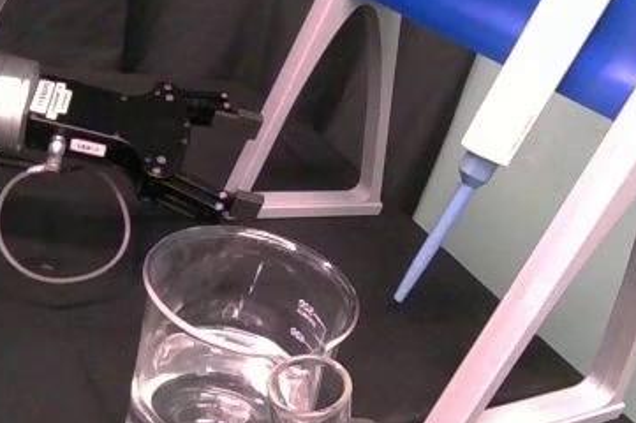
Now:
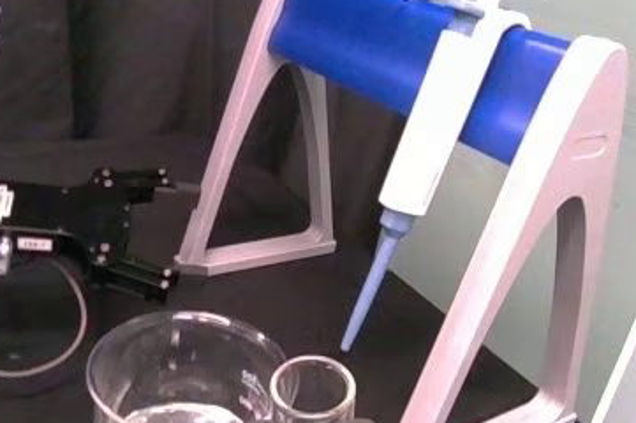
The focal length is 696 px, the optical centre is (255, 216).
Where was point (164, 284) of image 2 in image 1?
[218, 206]
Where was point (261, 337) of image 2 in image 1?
[327, 266]
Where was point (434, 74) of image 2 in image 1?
[544, 12]
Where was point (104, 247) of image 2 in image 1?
[161, 160]
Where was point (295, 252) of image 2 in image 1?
[340, 208]
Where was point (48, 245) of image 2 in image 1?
[101, 151]
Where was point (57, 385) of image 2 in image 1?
[90, 300]
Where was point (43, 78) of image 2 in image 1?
[98, 3]
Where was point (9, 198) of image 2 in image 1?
[67, 96]
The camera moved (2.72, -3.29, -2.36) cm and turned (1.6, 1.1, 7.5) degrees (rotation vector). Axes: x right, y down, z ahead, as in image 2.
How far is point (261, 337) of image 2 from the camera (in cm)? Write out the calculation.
Same point in image 1: (327, 266)
Lens distortion: small
Without the rotation = (327, 266) rotated by (-1.6, -1.1, -7.5) degrees = (321, 276)
Parallax in y = 276 − 337 = -61 px
Pixels from centre = 276 − 216 = 60 px
Depth = (focal length × move down − pixels from centre × move ahead) ÷ parallax = (696 × (-3.29) − 60 × (-2.36)) ÷ (-61) = (-2289.84 − (-141.6)) ÷ (-61) = -2148.24 ÷ (-61) = 35.2 cm
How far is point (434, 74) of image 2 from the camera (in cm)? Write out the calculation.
Same point in image 1: (544, 12)
Lens distortion: small
Without the rotation = (544, 12) rotated by (-1.6, -1.1, -7.5) degrees = (499, 0)
Parallax in y = 0 − 74 = -74 px
Pixels from centre = 0 − 216 = -216 px
Depth = (focal length × move down − pixels from centre × move ahead) ÷ parallax = (696 × (-3.29) − (-216) × (-2.36)) ÷ (-74) = (-2289.84 − 509.76) ÷ (-74) = -2799.6 ÷ (-74) = 37.8 cm
